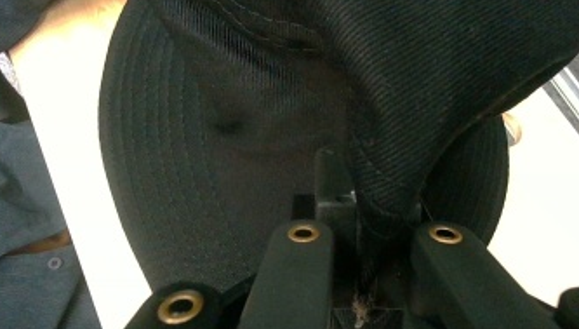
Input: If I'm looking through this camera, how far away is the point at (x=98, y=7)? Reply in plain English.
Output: As far as I can tell, the point at (x=98, y=7) is 51.7 centimetres from the camera.
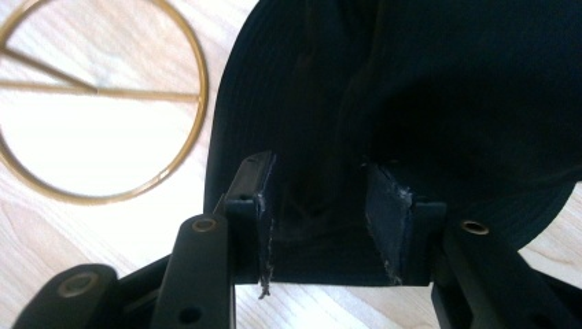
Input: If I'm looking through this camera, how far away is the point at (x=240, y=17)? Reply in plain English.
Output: As far as I can tell, the point at (x=240, y=17) is 21.4 centimetres from the camera.
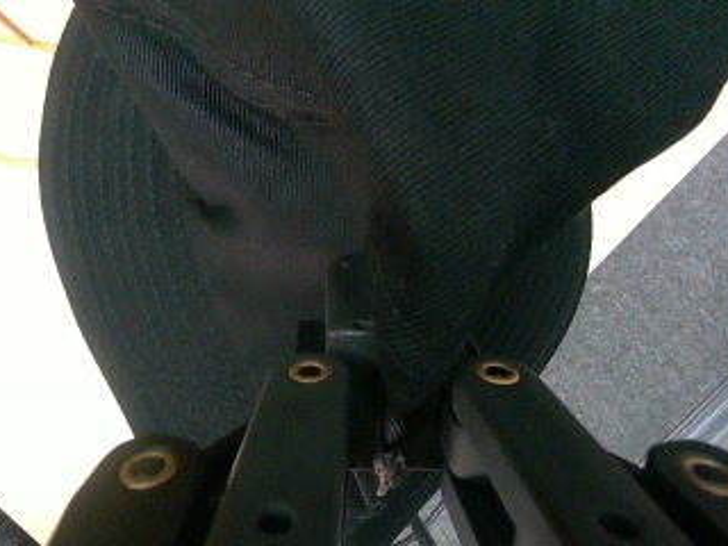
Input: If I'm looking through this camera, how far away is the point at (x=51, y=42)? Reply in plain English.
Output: As far as I can tell, the point at (x=51, y=42) is 30.5 centimetres from the camera.
